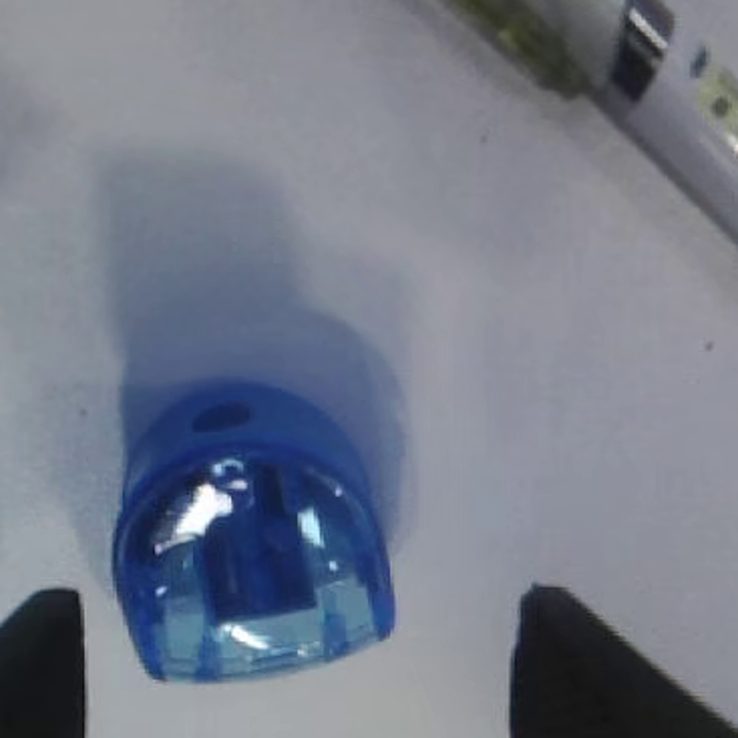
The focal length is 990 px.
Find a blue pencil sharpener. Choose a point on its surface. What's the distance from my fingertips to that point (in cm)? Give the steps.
Where the fingertips would meet: pixel (302, 661), depth ~ 12.0 cm
Blue pencil sharpener: pixel (252, 556), depth ~ 12.6 cm
Forward = object depth - fingertip depth = 12.6 - 12.0 = 0.6 cm
Right of the fingertips ~ -0.6 cm
Down from the fingertips ~ -1.2 cm
Straight-line distance = sqrt(forward**2 + right**2 + down**2) = sqrt(0.6**2 + (-0.6)**2 + (-1.2)**2) = 1.5 cm
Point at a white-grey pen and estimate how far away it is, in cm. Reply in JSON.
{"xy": [736, 143], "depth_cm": 11.6}
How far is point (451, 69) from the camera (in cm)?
12.0
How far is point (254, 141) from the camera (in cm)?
12.2
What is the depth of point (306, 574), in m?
0.128
